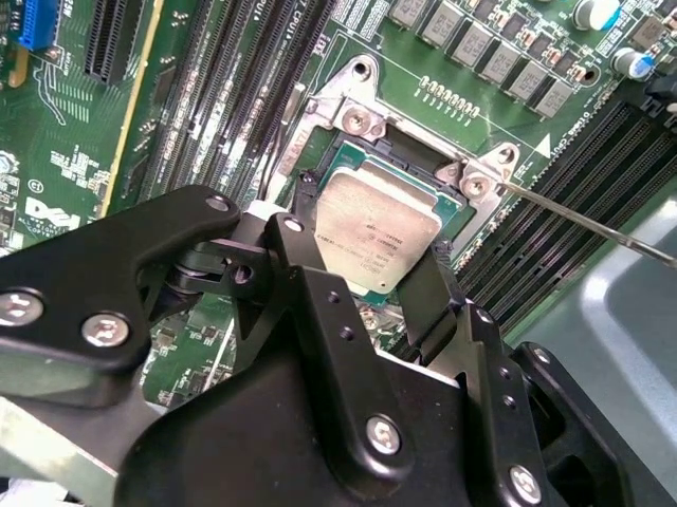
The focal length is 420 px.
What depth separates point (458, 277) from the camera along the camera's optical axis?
16.8 cm

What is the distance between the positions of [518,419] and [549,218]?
90mm

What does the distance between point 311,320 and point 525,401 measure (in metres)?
0.052

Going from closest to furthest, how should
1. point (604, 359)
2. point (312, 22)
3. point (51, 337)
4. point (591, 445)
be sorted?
point (51, 337) < point (591, 445) < point (312, 22) < point (604, 359)

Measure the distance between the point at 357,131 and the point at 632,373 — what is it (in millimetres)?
123

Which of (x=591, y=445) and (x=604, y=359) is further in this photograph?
(x=604, y=359)

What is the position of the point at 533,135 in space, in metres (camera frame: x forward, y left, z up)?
(0.137, -0.065, 0.038)

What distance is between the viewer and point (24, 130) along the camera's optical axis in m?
0.135

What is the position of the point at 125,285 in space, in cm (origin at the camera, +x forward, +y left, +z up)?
(7.1, 3.6, -0.6)

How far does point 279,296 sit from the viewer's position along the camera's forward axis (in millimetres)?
96

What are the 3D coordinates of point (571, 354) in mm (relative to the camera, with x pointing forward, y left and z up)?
(162, -91, -41)

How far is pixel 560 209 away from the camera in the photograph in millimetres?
116

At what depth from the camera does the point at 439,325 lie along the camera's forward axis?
0.126 meters

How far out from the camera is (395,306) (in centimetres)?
17.4

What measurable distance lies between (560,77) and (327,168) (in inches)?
3.01

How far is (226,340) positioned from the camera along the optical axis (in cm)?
19.0

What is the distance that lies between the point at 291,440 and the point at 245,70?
0.343 feet

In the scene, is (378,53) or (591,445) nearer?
(591,445)

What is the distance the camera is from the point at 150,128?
122 mm

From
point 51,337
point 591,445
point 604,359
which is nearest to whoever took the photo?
point 51,337

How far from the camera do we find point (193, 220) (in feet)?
0.316

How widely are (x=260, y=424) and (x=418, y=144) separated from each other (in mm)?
104
